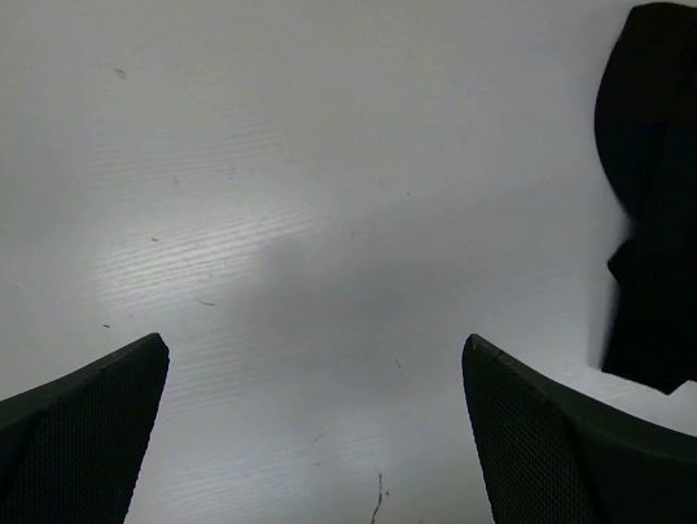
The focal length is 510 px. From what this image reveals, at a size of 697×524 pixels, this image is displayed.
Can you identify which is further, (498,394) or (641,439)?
(498,394)

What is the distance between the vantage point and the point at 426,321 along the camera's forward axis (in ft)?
1.250

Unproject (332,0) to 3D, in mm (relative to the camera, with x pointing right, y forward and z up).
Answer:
(-12, 370, 186)

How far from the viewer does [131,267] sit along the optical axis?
351mm

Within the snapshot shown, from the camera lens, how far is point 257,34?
0.362 m

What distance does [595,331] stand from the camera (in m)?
0.400

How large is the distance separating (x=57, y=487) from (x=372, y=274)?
0.977 ft

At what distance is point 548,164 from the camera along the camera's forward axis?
1.290 ft

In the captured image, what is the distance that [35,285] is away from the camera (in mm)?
342

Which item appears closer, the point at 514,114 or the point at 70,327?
the point at 70,327

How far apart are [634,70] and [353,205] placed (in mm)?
238

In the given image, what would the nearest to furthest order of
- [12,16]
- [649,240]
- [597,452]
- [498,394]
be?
[597,452], [498,394], [12,16], [649,240]

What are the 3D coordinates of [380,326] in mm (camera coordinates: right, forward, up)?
(23, 376, -47)

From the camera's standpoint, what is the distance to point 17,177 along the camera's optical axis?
340 mm

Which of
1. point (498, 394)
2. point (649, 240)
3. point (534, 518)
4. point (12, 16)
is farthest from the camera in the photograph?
point (649, 240)

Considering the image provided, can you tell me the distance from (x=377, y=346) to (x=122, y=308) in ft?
0.605

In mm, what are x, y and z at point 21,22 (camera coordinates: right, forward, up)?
(-221, 340, 161)

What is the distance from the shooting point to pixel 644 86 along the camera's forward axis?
0.395 meters

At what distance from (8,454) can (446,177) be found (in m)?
0.345

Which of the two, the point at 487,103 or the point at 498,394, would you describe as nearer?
the point at 498,394

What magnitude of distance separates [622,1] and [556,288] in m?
0.224

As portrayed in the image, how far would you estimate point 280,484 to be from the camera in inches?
14.44

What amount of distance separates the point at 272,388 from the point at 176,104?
21.2cm
